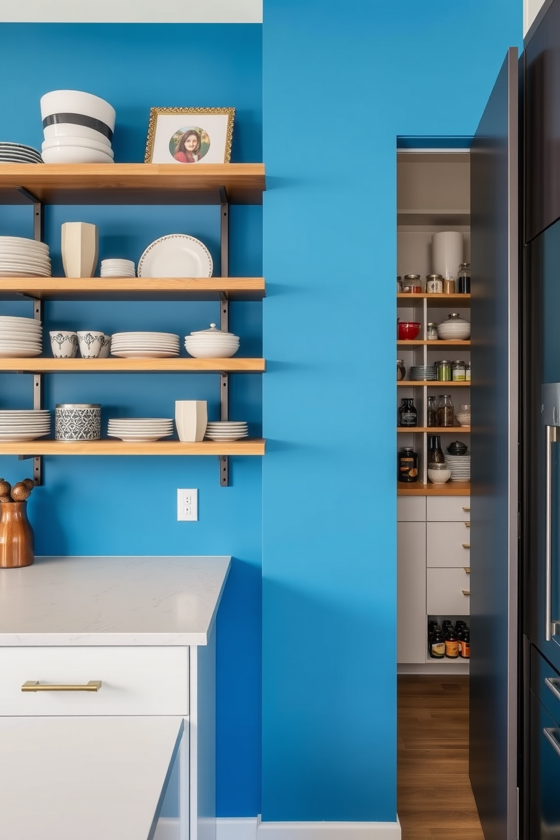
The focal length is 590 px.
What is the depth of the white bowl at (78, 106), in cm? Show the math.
Edge pixels: (39, 102), (115, 114)
Real size: about 22.4 cm
Size in pixels = sqrt((115 - 39)^2 + (114 - 102)^2) = 77 px
Distance from the camera = focal length * real size / size in pixels = 590 * 22.4 / 77 = 171.6 cm
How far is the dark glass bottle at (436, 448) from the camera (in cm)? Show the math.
Edge pixels: (434, 435), (436, 463)
Real size: about 16.1 cm
Size in pixels = sqrt((436 - 434)^2 + (463 - 435)^2) = 28 px
Distance from the camera = focal length * real size / size in pixels = 590 * 16.1 / 28 = 339.2 cm
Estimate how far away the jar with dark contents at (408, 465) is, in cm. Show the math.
Edge pixels: (407, 447), (407, 482)
Real size: about 19.8 cm
Size in pixels = 482 - 447 = 35 px
Distance from the camera = focal length * real size / size in pixels = 590 * 19.8 / 35 = 333.8 cm
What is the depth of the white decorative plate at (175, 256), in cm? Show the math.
Edge pixels: (138, 263), (213, 263)
Real size: about 24.2 cm
Size in pixels = 213 - 138 = 75 px
Distance from the camera = focal length * real size / size in pixels = 590 * 24.2 / 75 = 190.4 cm
